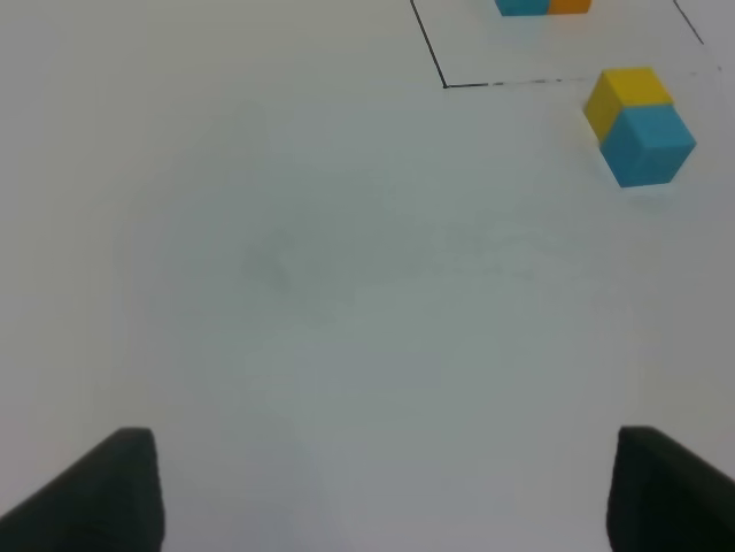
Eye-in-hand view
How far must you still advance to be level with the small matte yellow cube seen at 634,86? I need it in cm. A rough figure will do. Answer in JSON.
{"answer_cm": 40}

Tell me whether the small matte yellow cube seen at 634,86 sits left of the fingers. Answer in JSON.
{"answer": false}

